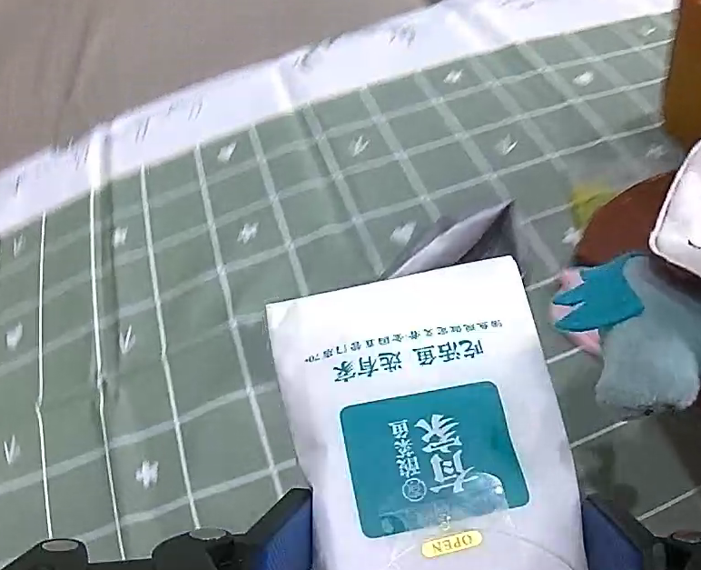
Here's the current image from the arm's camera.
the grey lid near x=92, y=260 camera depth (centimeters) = no grey lid in view
